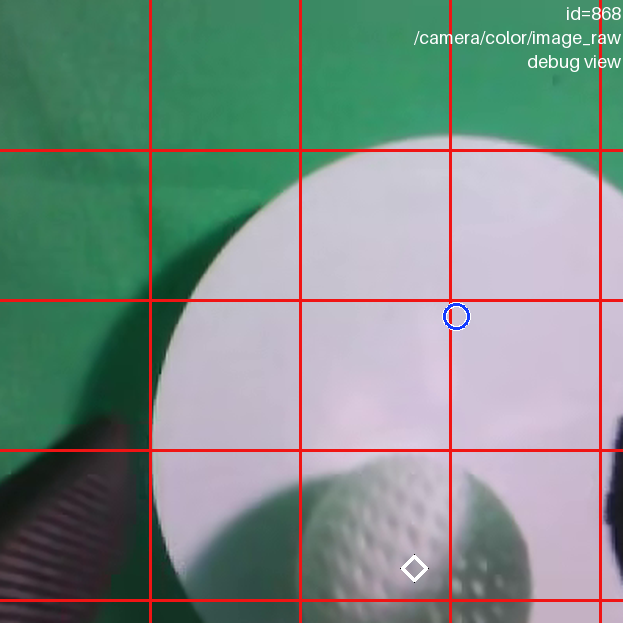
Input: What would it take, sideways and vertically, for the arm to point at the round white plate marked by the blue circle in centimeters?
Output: 2 cm right / 0 cm up
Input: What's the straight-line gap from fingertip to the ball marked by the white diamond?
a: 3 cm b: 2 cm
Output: b
